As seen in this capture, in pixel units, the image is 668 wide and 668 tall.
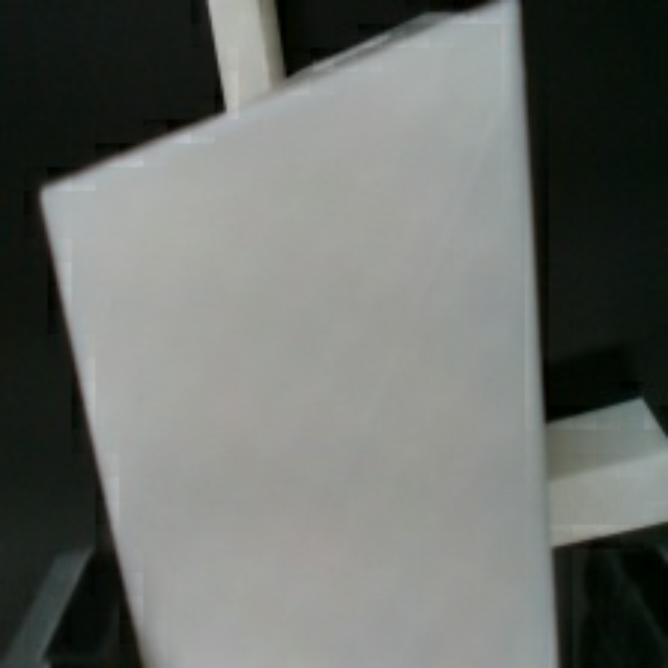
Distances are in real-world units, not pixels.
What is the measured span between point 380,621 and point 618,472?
18.7 centimetres

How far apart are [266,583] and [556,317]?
7.92 inches

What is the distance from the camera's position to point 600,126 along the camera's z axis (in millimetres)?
210

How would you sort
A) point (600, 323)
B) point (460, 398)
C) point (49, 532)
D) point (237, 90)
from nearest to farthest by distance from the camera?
1. point (460, 398)
2. point (237, 90)
3. point (600, 323)
4. point (49, 532)

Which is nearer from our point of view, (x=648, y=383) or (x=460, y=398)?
(x=460, y=398)

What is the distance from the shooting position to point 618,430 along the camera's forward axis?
22.1 centimetres

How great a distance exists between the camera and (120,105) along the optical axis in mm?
233

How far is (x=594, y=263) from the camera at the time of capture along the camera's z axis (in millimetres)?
221

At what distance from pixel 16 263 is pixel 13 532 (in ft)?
0.334

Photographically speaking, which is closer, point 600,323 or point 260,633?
point 260,633

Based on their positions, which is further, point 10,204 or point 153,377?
point 10,204

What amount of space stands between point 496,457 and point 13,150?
270 millimetres

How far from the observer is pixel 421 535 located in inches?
2.38

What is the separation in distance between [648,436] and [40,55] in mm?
305

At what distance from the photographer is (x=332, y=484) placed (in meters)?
0.061

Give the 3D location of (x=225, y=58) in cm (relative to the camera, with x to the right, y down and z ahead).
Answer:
(-4.8, -6.4, 19.8)

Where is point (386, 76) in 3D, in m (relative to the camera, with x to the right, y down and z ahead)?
(0.005, -0.015, 0.051)

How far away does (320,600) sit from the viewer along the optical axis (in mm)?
64

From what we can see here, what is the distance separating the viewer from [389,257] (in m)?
0.055

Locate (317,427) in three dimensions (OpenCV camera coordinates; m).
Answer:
(-0.003, 0.007, 0.060)

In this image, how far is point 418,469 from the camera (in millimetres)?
59

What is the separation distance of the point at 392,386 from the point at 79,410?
0.263 m

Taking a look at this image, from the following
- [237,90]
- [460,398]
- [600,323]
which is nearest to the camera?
[460,398]
